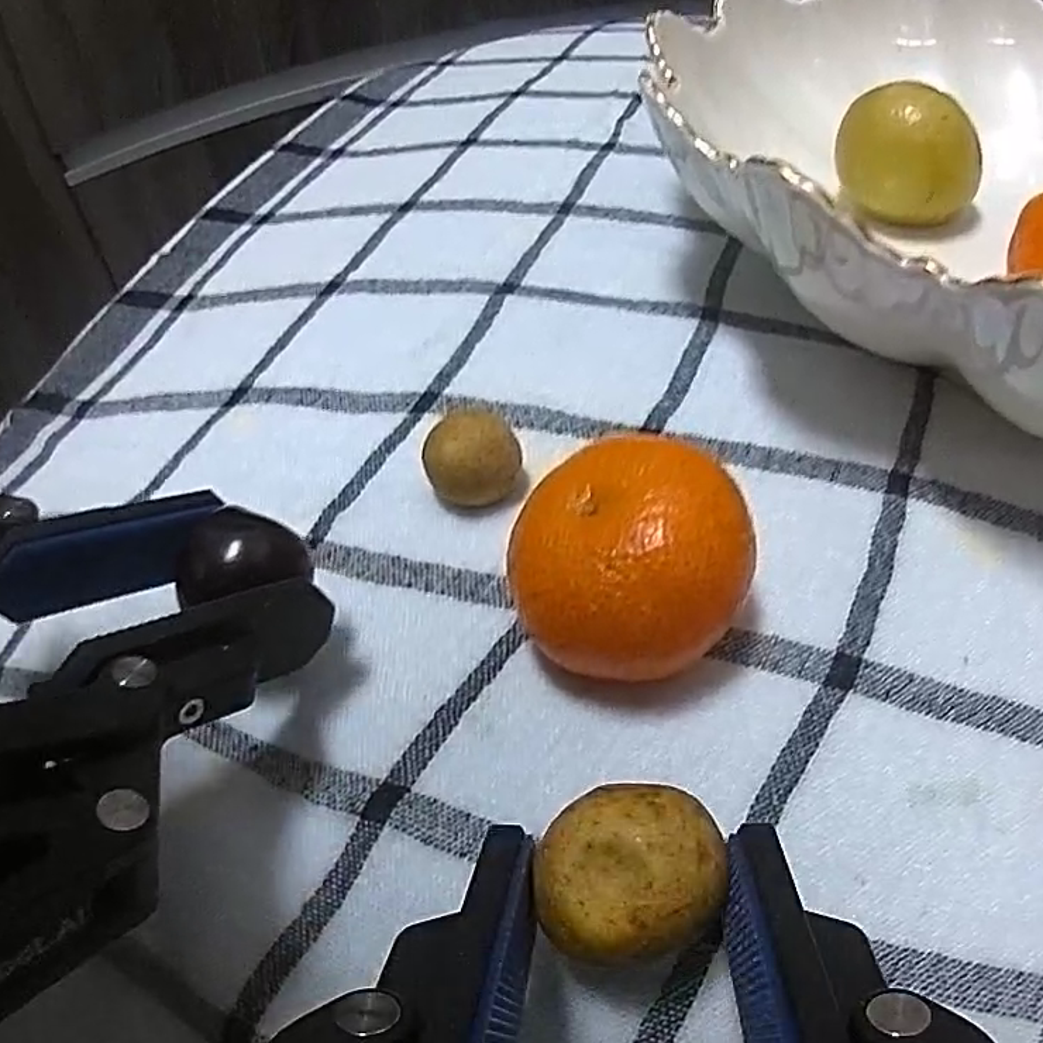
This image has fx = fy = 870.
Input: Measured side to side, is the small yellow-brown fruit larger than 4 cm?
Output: Nope.
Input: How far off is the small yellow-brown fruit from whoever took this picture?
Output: Roughly 10.8 cm.
